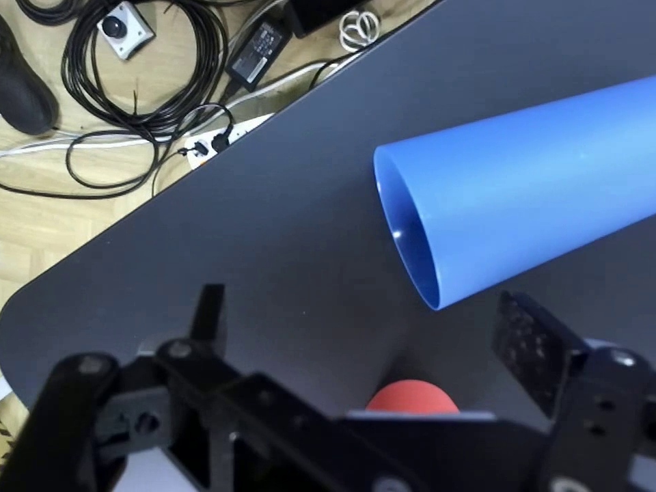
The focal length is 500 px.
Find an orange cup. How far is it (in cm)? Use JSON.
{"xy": [413, 400], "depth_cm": 29.6}
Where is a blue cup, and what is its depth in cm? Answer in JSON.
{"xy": [554, 170], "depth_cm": 22.2}
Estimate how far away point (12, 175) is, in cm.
113.0
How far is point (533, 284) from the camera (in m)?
0.30
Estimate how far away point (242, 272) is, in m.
0.32
